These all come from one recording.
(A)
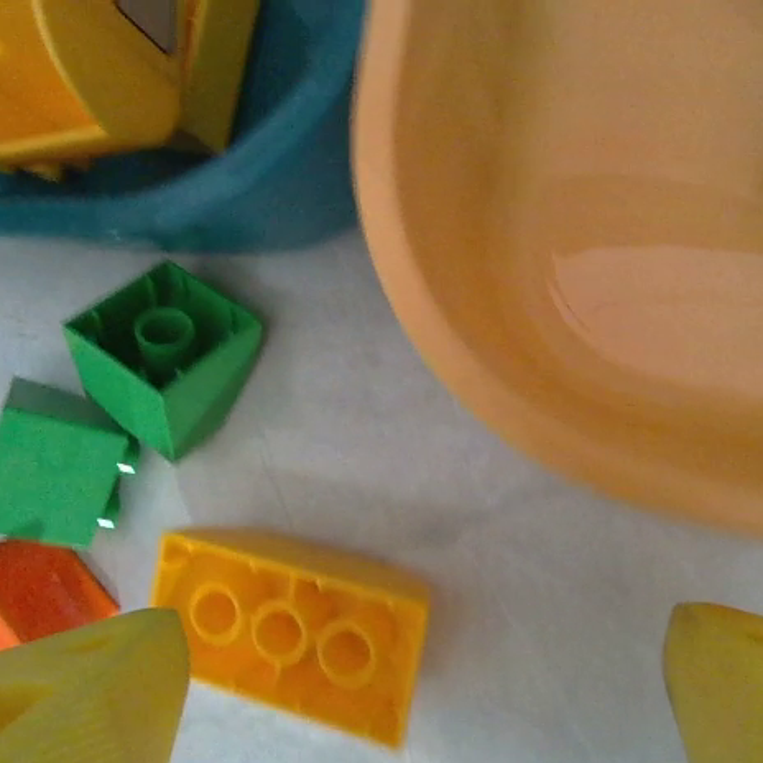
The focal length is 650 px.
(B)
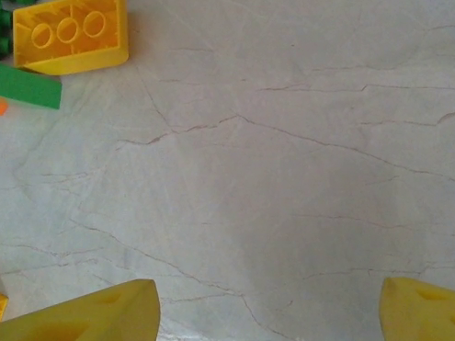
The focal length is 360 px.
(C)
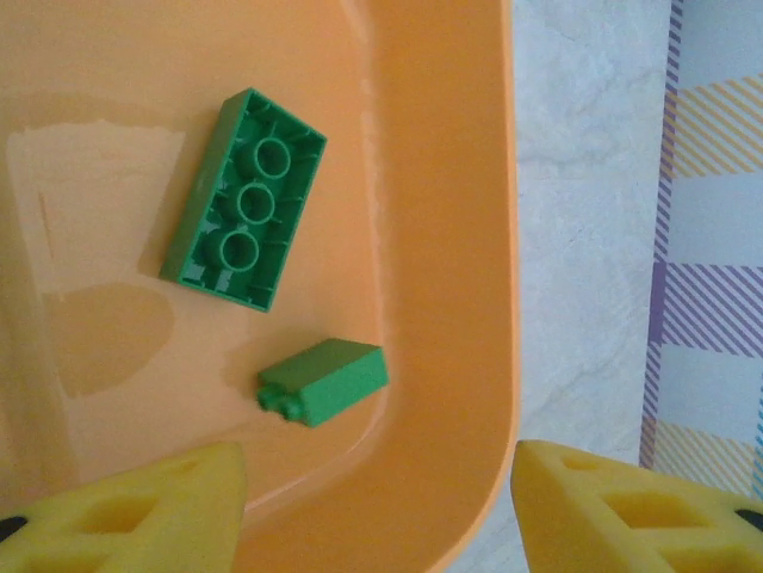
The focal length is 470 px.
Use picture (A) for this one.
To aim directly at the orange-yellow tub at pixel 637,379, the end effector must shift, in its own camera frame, up.
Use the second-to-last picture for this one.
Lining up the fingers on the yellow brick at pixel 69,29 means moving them 4 in to the left and 2 in up.
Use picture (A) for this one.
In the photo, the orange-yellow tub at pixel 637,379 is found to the right of the gripper.
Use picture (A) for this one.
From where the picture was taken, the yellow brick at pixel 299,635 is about 6 in away.
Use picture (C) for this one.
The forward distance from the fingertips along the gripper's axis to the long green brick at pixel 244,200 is 3 in.
